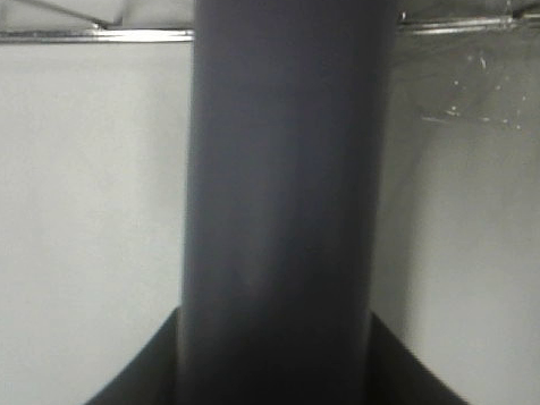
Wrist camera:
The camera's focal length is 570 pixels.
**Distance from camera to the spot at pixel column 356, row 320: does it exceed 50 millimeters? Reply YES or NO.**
YES

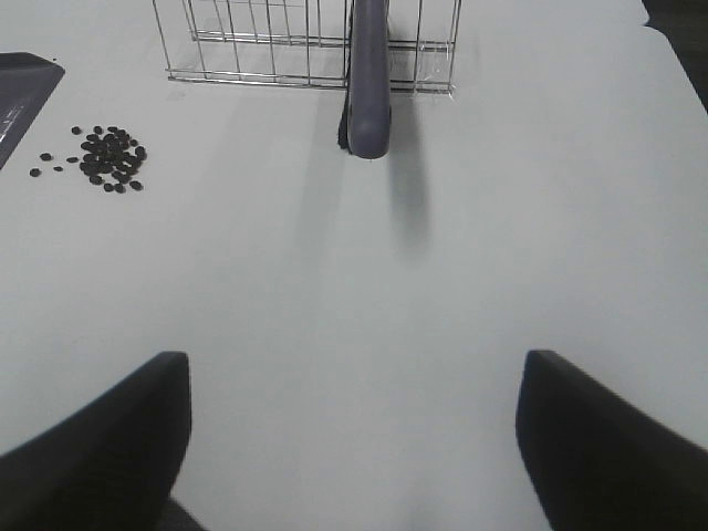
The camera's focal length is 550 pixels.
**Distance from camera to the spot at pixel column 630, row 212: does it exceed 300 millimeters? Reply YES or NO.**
YES

